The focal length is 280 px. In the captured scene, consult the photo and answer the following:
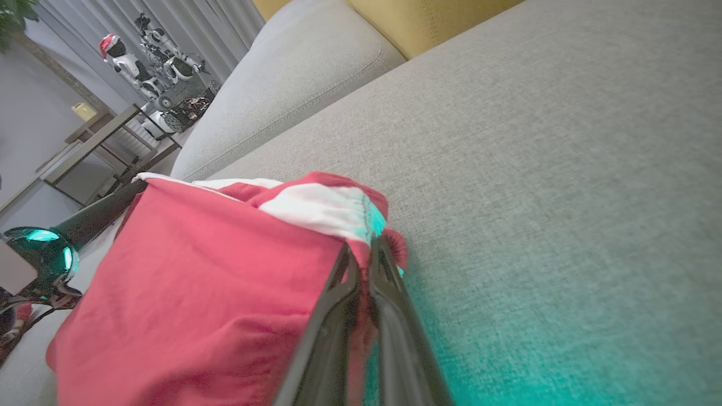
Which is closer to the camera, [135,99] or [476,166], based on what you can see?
[476,166]

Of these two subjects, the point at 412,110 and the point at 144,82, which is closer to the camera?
the point at 412,110

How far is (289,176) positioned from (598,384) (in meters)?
0.207

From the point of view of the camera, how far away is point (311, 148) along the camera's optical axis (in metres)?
0.238

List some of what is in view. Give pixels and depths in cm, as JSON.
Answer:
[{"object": "bunched white hem", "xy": [328, 208], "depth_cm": 10.8}, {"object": "table", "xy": [96, 140], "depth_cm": 169.0}]

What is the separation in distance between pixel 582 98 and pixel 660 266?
0.095m

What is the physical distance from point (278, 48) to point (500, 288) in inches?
35.09

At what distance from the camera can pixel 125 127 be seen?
2579mm

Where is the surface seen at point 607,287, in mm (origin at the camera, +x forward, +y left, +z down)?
(86, -79, 20)

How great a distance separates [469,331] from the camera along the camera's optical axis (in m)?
0.097

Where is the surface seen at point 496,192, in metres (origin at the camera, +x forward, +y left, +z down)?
(0.125, -0.061, -0.015)

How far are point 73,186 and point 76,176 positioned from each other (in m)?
0.106

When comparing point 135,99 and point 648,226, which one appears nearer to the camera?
point 648,226

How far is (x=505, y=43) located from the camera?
0.209 m

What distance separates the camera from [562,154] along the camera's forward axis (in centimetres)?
12.2

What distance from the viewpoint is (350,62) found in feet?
1.608

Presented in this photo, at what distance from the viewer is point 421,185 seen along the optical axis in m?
0.147

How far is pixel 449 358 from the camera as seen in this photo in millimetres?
94
